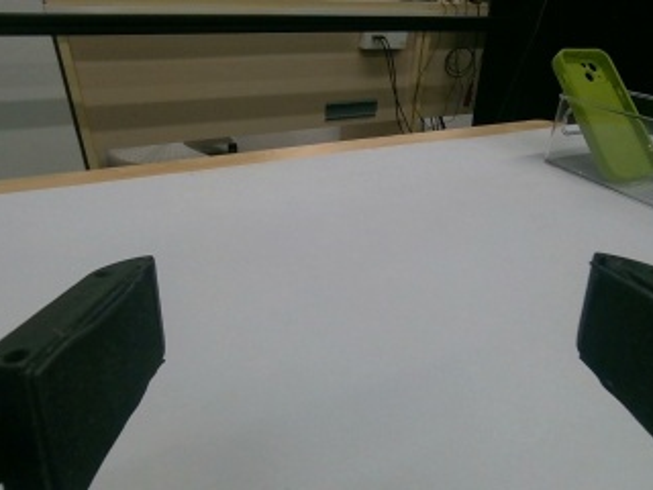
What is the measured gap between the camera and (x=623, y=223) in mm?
369

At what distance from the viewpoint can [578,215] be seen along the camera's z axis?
38.2 cm

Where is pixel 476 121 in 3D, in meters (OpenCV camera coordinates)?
(0.535, -0.441, 1.582)

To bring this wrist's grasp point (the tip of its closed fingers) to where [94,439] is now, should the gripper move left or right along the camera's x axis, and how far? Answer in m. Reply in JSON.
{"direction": "left", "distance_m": 0.044}

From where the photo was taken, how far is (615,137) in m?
0.424

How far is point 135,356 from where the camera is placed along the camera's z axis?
8.0cm

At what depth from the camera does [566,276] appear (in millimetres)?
298

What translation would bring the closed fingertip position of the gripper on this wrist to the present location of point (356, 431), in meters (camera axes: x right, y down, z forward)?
(0.004, 0.073, 0.076)

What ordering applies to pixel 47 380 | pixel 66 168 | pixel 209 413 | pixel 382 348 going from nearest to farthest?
pixel 47 380 < pixel 209 413 < pixel 382 348 < pixel 66 168

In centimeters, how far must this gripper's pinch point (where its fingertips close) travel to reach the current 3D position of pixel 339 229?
23.2

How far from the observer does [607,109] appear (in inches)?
16.63

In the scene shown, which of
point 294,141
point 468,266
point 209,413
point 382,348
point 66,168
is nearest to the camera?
point 209,413

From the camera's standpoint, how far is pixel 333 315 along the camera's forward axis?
0.255 meters

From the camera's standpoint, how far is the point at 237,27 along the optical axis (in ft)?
3.454

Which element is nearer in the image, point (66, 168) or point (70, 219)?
point (70, 219)

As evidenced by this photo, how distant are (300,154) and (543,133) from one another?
331 mm

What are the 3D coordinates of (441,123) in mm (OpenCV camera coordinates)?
(479, -505, 1842)

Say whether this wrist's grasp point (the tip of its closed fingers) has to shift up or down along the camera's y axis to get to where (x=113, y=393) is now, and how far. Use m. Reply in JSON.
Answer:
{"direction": "down", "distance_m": 0.017}

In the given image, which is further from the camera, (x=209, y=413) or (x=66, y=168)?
(x=66, y=168)

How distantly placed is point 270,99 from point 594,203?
1.270m

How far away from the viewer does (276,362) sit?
0.223 m

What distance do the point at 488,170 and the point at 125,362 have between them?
456 mm

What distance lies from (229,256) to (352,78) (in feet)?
4.685

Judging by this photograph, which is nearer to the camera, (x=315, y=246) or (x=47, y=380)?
(x=47, y=380)

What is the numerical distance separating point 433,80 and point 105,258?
1.675 metres

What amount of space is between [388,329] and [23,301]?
8.39 inches

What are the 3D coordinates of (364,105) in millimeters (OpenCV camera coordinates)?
(141, -525, 1663)
